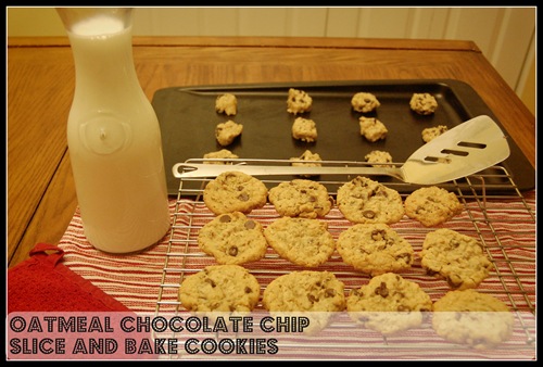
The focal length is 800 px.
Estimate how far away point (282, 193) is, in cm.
83.3
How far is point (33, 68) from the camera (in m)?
1.124
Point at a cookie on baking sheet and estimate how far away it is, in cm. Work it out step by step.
Location: (389, 304)
Opposite edges: (346, 304), (431, 304)
Span in pixels = 431 - 346 = 85 px
Actual span ≈ 7.5 cm
Distance = focal length * actual span / span in pixels = 800 * 7.5 / 85 = 70.6 cm
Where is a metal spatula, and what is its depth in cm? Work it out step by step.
Location: (417, 167)
Opposite edges: (179, 177), (508, 148)
Span in pixels = sqrt((508 - 179)^2 + (177 - 148)^2) = 330 px
Actual span ≈ 35.8 cm
Distance = focal length * actual span / span in pixels = 800 * 35.8 / 330 = 86.8 cm
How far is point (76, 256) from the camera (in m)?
0.788
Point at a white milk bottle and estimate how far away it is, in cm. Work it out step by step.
Location: (114, 136)
Opposite edges: (95, 8), (131, 251)
Span in pixels = sqrt((131 - 95)^2 + (251 - 8)^2) = 246 px
Actual span ≈ 22.8 cm
Distance = focal length * actual span / span in pixels = 800 * 22.8 / 246 = 74.1 cm
